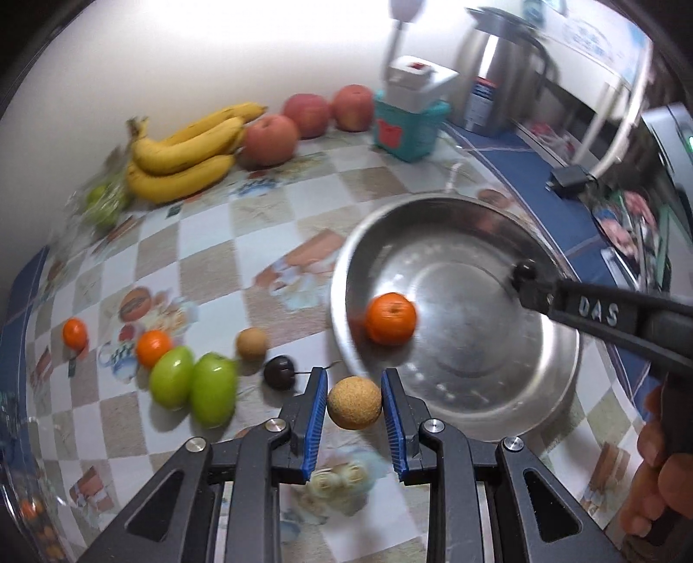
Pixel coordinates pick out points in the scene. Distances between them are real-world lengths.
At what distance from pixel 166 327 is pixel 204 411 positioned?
0.104m

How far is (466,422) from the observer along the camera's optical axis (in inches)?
6.95

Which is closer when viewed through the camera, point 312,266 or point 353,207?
point 312,266

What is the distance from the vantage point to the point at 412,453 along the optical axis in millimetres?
67

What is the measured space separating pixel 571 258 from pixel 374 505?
1.176ft

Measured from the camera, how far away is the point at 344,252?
207 mm

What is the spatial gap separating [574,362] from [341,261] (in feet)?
0.731

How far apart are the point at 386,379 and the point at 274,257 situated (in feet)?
0.568

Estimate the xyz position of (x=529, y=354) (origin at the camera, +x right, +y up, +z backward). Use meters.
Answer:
(0.166, -0.045, -0.204)

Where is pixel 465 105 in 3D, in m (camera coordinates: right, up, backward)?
(0.206, 0.358, -0.346)

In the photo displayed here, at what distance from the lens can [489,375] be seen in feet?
0.649

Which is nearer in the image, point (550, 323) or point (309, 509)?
point (309, 509)

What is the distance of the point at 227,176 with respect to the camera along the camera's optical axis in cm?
29.9

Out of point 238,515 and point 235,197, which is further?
point 235,197

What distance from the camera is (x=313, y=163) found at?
305 mm

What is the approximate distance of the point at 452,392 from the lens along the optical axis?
192 mm

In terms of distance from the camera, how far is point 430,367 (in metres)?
0.201

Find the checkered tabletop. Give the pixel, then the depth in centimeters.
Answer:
(208,242), 24.5 centimeters

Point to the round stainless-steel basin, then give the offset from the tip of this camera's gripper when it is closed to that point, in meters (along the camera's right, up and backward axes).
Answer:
[559, 386], offset (0.177, -0.034, -0.037)

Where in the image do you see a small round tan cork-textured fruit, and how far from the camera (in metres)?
(354, 403), 0.105 metres
